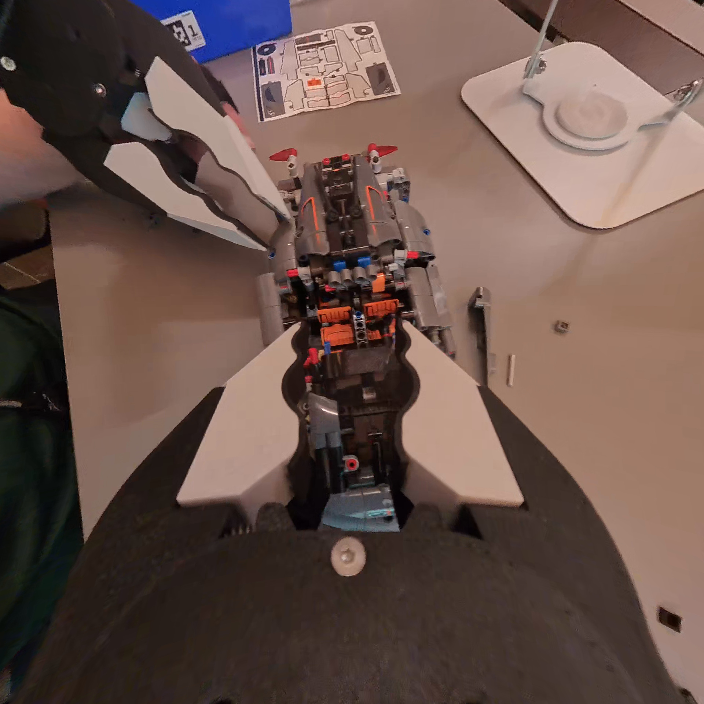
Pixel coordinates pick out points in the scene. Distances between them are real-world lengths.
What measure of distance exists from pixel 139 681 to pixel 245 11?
0.544 metres

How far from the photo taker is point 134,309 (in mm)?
257

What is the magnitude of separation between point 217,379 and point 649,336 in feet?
1.075

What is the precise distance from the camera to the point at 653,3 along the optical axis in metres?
0.351

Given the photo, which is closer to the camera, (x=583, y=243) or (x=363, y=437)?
(x=363, y=437)

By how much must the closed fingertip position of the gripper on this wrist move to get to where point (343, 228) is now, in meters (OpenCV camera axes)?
(-0.006, -0.066, 0.042)

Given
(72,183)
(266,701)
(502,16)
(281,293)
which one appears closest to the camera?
(266,701)

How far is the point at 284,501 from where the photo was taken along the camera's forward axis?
0.236 ft

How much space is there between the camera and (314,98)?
0.334 m

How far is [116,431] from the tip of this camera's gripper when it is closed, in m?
0.204

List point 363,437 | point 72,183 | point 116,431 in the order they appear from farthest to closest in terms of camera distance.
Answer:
point 72,183 > point 116,431 > point 363,437

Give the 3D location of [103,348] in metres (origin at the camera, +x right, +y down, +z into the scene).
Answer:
(-0.206, -0.003, 0.245)

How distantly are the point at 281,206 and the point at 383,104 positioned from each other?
0.225 meters

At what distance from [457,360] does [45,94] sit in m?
0.293

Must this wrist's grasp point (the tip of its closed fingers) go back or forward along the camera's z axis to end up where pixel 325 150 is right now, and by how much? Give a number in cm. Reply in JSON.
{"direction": "forward", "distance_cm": 15.4}

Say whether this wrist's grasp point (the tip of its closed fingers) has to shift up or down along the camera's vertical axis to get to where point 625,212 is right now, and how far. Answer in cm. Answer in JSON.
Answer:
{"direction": "up", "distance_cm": 10.5}

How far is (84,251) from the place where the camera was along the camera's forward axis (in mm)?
282

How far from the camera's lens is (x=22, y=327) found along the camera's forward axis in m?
0.262

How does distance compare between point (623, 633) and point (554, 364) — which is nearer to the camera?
point (623, 633)

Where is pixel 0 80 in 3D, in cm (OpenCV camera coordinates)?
(-18.7, -14.4, 15.7)

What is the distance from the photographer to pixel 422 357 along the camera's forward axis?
0.105m

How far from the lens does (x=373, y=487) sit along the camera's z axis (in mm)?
162

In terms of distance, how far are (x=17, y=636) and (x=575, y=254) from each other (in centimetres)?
55.3

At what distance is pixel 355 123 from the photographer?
31.7cm

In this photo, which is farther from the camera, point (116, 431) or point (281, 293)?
point (116, 431)

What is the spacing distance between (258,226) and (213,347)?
124 mm

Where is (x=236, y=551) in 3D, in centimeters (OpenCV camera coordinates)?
(-2.0, 3.4, 5.0)
